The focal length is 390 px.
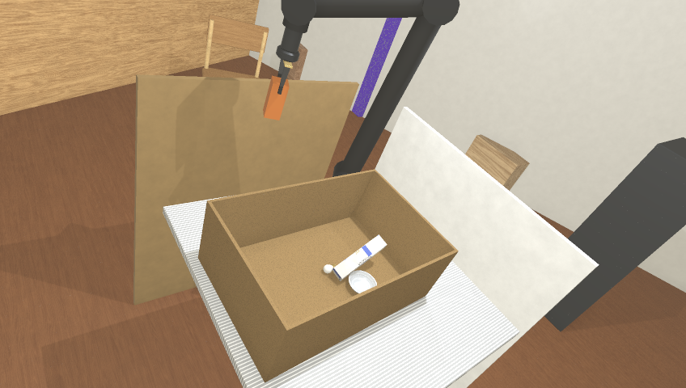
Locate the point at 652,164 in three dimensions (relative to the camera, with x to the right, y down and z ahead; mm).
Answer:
(1686, -161, 2138)

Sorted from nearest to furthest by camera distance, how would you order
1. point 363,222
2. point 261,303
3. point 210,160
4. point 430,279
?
point 261,303, point 430,279, point 363,222, point 210,160

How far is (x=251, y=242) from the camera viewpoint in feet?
3.94

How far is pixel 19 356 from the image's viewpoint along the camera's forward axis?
154.9cm

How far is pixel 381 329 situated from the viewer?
1.13 metres

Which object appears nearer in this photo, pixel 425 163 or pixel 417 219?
pixel 417 219

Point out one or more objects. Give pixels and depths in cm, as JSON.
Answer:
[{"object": "box", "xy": [359, 258], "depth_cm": 121.8}, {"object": "block", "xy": [275, 99], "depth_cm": 127.7}, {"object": "bowl", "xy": [361, 281], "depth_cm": 123.2}]

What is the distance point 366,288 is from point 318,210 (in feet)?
0.98

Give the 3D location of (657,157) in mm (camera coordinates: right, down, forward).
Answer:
(1695, -199, 2116)

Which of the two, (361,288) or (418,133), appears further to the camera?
(418,133)

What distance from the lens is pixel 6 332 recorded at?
5.239 feet

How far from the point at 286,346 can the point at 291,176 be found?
1.13m

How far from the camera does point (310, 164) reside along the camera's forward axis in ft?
6.24

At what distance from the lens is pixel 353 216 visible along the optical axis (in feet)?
4.85

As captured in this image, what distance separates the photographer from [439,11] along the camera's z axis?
3.484ft

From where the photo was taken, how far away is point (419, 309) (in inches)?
48.42

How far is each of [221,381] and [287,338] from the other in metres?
1.14

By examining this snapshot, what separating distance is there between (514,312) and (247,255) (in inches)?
36.27
